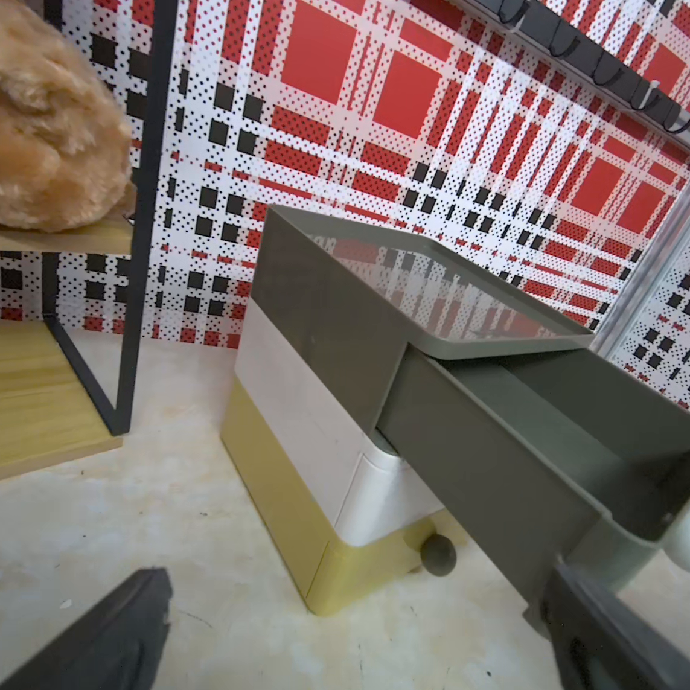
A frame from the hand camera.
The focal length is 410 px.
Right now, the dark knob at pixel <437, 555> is 25.2 centimetres from the gripper tips.
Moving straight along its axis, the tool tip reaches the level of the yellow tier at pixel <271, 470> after 19.0 centimetres.
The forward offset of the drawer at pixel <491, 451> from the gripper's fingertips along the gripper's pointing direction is 8.1 centimetres.
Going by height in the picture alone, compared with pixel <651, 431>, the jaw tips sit lower.
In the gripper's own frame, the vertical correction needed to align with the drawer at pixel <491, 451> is 2.8 centimetres down.
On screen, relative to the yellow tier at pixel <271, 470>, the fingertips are lower.
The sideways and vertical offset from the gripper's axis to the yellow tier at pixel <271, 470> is 6.7 centimetres to the left and 13.4 centimetres down.
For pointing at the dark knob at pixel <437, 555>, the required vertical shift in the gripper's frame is down.
